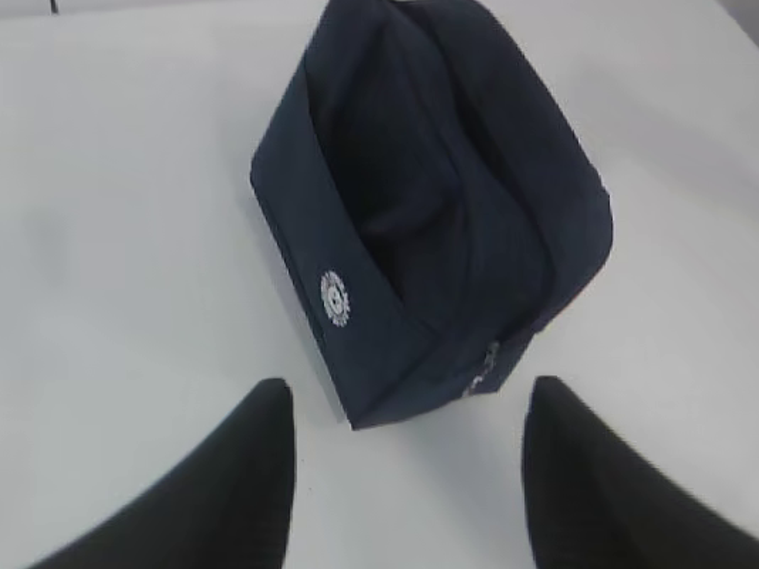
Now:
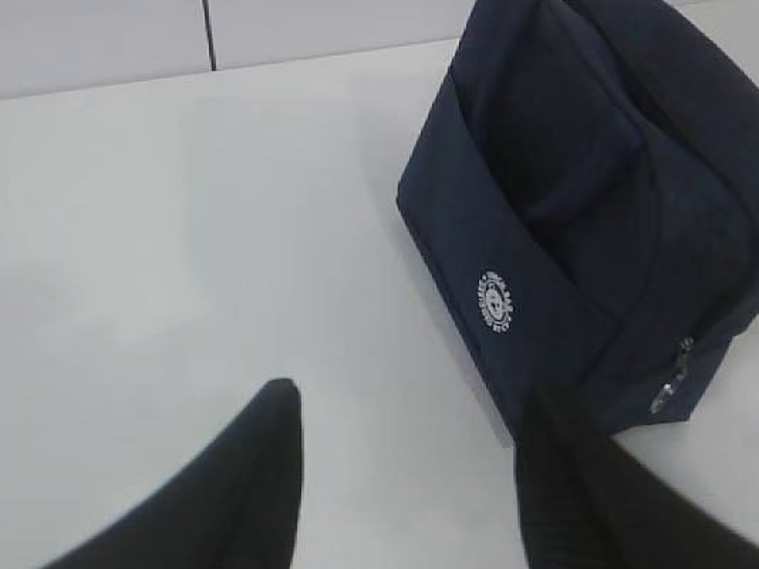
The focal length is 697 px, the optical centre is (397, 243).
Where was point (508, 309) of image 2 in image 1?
[346, 308]
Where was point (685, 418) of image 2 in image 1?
[495, 391]
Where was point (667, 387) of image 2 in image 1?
[477, 378]
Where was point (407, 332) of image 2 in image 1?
[254, 312]
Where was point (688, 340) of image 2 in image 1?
[494, 344]
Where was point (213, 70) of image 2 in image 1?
[54, 13]
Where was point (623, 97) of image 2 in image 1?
[450, 137]
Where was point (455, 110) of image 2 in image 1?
[305, 109]
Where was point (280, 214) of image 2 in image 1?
[128, 186]
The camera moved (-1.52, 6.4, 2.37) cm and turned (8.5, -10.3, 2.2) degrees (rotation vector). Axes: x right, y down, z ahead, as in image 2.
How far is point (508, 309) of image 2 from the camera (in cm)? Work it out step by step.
In image 1: (346, 308)
Lens distortion: small
Corrected for the turn = (346, 308) rotated by (-8.5, 10.3, -2.2) degrees = (477, 415)
Disparity in y = 415 − 309 = 106 px
Pixels from centre = 415 − 243 = 172 px
Depth = (focal length × move down − pixels from centre × move ahead) / disparity = (697 × 6.4 − 172 × 2.37) / 106 = (4460.8 − 407.64) / 106 = 4053.16 / 106 = 38.2 cm
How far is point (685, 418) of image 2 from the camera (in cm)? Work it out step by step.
In image 1: (495, 391)
Lens distortion: small
Corrected for the turn = (495, 391) rotated by (-8.5, 10.3, -2.2) degrees = (644, 506)
Disparity in y = 506 − 418 = 88 px
Pixels from centre = 506 − 243 = 263 px
Depth = (focal length × move down − pixels from centre × move ahead) / disparity = (697 × 6.4 − 263 × 2.37) / 88 = (4460.8 − 623.31) / 88 = 3837.49 / 88 = 43.6 cm
